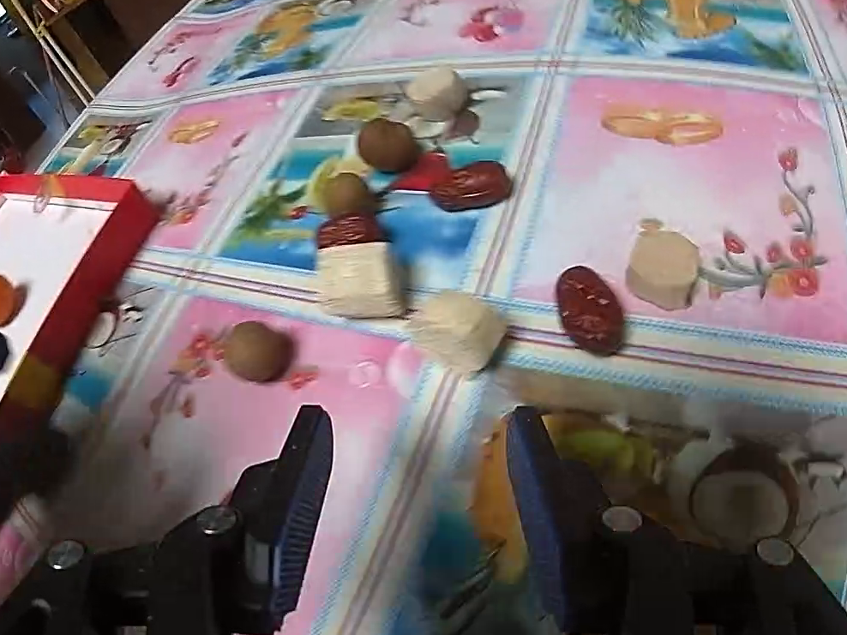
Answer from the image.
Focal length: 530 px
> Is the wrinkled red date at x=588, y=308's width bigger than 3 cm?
Nope
